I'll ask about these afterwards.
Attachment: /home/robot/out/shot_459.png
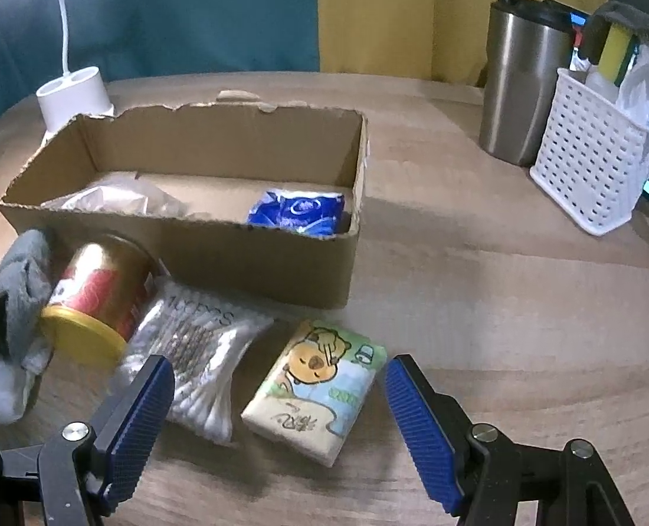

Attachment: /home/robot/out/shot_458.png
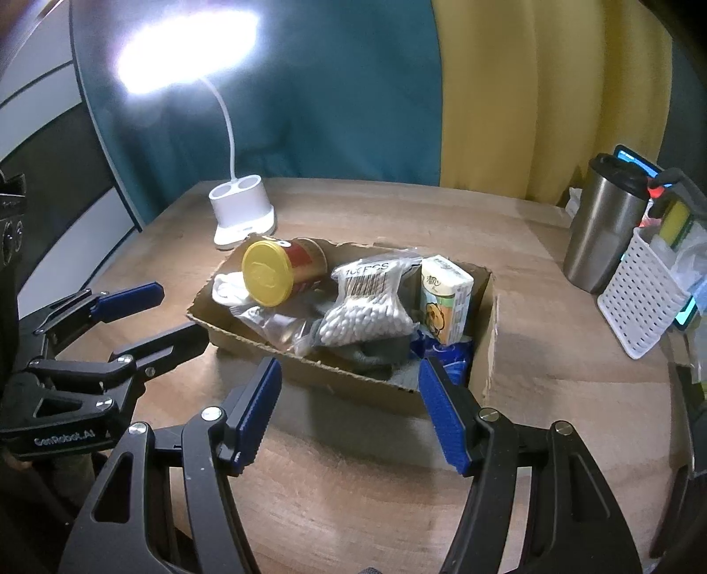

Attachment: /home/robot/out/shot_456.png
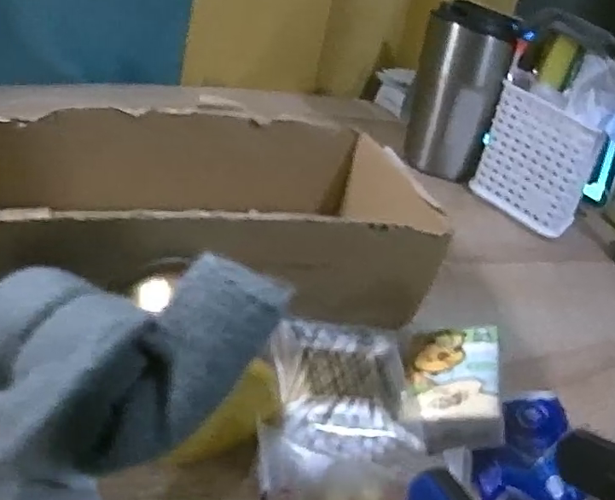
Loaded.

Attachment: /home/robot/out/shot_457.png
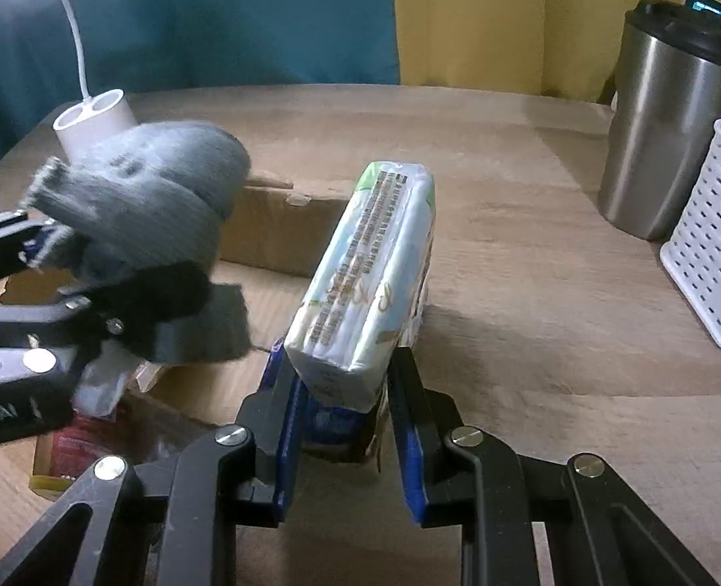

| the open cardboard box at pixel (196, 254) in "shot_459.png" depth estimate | 0.191 metres |
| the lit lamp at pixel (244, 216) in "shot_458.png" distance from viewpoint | 0.401 metres |
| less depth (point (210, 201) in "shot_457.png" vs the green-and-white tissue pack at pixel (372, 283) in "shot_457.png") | the green-and-white tissue pack at pixel (372, 283) in "shot_457.png" |
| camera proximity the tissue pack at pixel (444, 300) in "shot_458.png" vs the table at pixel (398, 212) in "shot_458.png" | the tissue pack |
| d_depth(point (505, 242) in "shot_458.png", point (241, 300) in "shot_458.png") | 0.098 metres |
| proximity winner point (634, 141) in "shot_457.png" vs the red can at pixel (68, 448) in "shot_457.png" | the red can at pixel (68, 448) in "shot_457.png" |
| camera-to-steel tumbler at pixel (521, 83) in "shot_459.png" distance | 0.268 metres |
